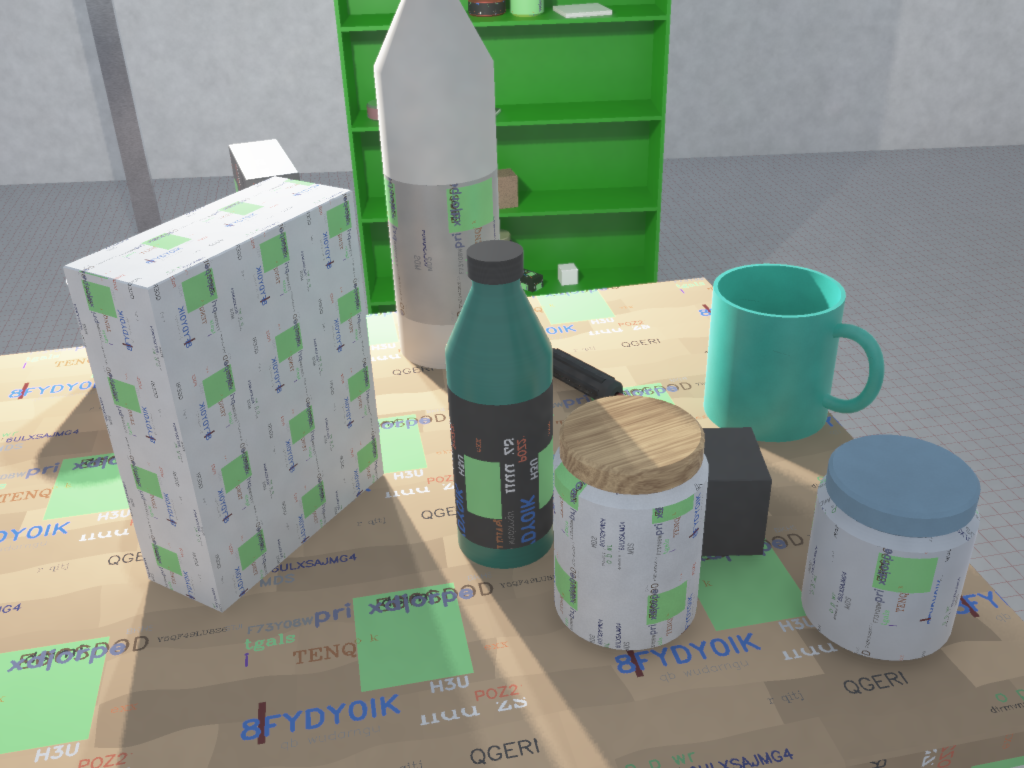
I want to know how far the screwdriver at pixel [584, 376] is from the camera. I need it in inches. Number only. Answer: 29.6
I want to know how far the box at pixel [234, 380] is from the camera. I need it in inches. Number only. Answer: 20.8
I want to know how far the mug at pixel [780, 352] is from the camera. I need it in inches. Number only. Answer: 26.1
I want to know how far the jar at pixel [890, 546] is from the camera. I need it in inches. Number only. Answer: 18.8
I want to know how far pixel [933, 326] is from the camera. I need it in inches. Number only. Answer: 109.2
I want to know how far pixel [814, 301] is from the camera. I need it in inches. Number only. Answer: 28.4
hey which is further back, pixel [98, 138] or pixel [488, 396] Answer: pixel [98, 138]
